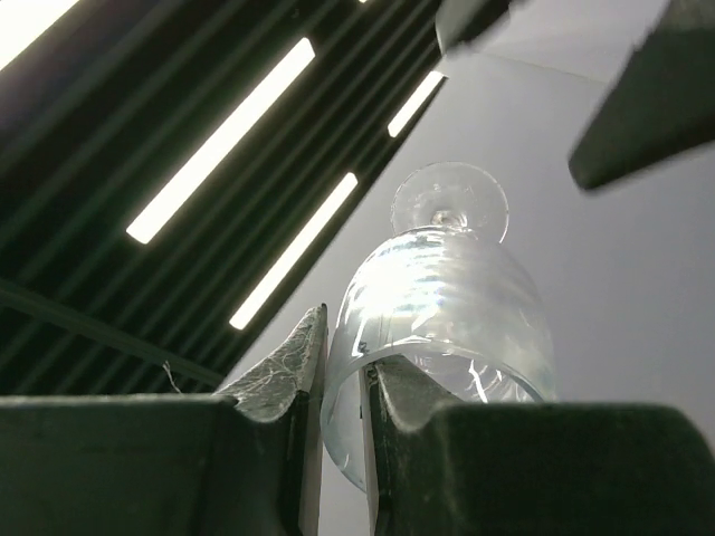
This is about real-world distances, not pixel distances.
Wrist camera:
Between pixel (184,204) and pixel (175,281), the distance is 38 centimeters.
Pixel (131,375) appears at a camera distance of 205 centimeters.
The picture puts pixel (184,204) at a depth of 190 centimeters.
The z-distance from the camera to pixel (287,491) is 6 centimeters.
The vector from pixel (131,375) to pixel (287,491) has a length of 229 centimeters.
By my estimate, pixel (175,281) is 205 centimeters from the camera.
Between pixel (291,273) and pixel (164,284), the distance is 80 centimeters.
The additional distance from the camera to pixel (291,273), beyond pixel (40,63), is 137 centimeters.
